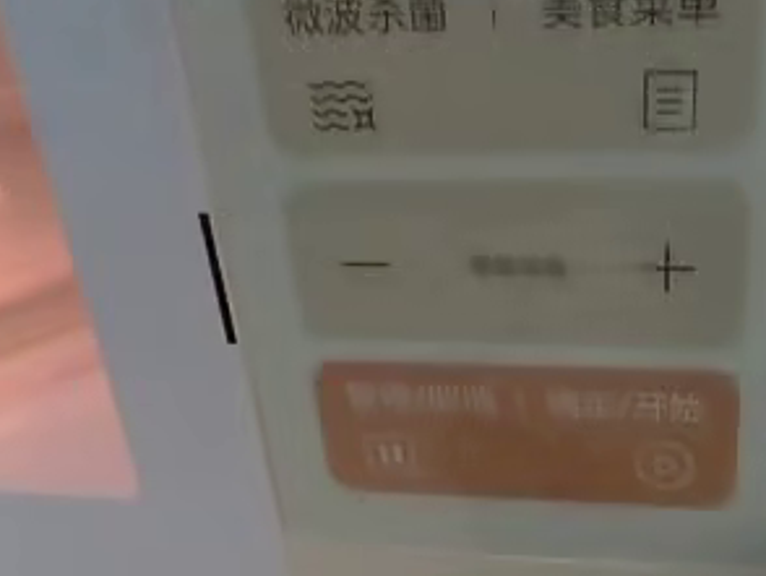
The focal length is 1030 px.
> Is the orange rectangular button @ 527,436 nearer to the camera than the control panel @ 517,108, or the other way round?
control panel
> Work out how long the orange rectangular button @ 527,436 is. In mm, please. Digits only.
61
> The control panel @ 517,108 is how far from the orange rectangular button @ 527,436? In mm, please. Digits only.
49
